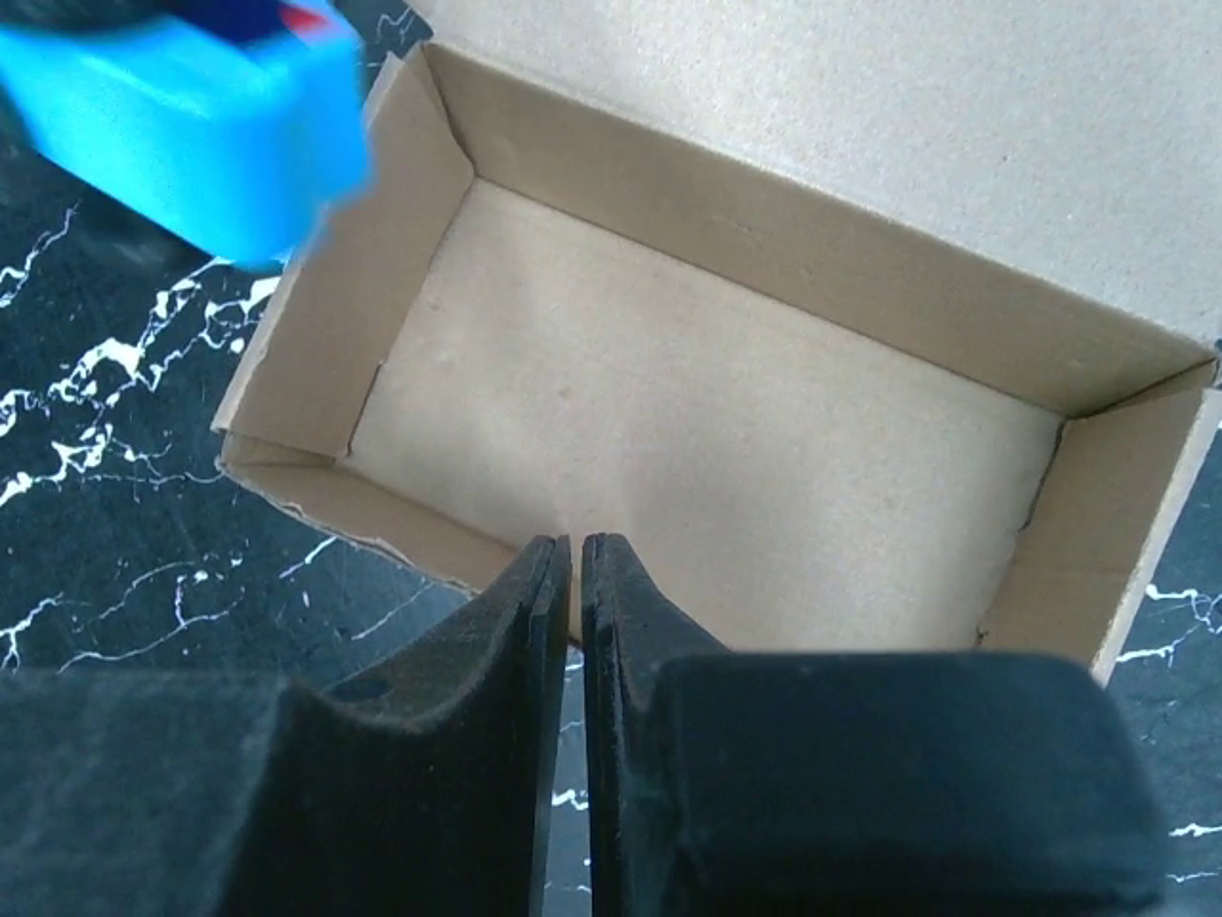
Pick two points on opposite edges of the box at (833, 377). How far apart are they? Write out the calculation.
True size ≈ 18.3 cm
Edges: (381, 177), (1170, 526)
Size in the image = √((1170 - 381)² + (526 - 177)²) = 863 px
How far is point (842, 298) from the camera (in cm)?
18.3
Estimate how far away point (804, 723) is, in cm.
3.4
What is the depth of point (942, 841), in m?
0.03
